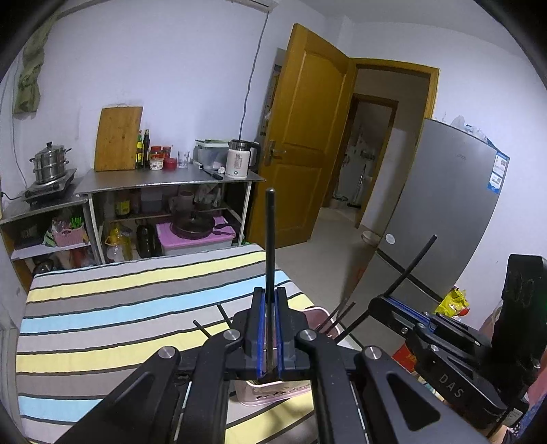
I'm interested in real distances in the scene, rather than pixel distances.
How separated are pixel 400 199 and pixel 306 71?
1129 mm

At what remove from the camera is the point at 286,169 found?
1583 millimetres

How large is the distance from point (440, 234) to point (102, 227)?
6.382ft

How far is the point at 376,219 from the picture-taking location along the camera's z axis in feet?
9.08

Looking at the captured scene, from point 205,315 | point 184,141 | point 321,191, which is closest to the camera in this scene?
point 205,315

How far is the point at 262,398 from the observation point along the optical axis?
0.887 feet

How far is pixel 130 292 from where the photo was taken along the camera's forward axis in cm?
40.7

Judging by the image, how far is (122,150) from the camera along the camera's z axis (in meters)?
1.05

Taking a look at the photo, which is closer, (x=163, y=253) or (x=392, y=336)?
(x=392, y=336)

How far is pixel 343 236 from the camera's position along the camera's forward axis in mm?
2614

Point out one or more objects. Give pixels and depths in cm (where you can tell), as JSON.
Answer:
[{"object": "grey fridge", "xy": [444, 205], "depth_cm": 71.6}, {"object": "black chopstick", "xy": [270, 239]}, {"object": "striped cloth", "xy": [119, 307], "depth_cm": 36.2}, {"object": "yellow door", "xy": [304, 137], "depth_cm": 151.2}, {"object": "metal shelf", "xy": [164, 181], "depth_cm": 103.9}, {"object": "pink utensil basket", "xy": [318, 313], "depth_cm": 32.4}]

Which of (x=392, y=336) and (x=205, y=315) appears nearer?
(x=205, y=315)

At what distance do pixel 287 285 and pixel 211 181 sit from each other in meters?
0.85

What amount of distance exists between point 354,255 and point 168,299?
2197mm

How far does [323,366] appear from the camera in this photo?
0.06 meters

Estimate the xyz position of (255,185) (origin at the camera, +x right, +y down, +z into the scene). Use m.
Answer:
(-0.113, -0.398, 1.536)

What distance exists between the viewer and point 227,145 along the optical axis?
4.328ft

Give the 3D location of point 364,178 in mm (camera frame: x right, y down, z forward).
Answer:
(1811, -1154, 3659)
